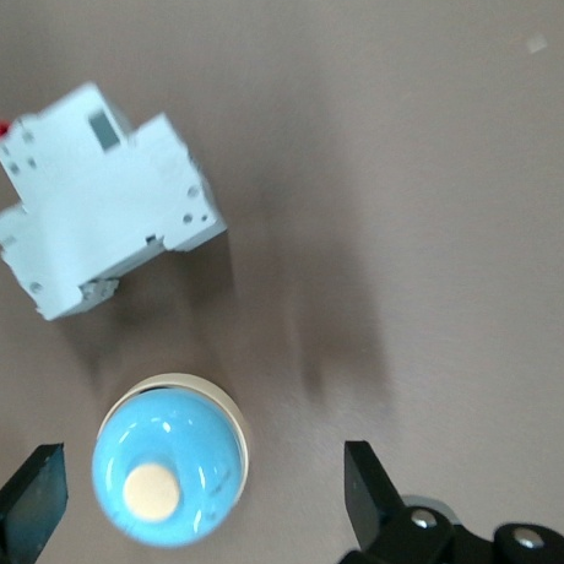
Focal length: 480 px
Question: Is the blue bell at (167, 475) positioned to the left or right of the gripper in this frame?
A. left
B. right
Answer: A

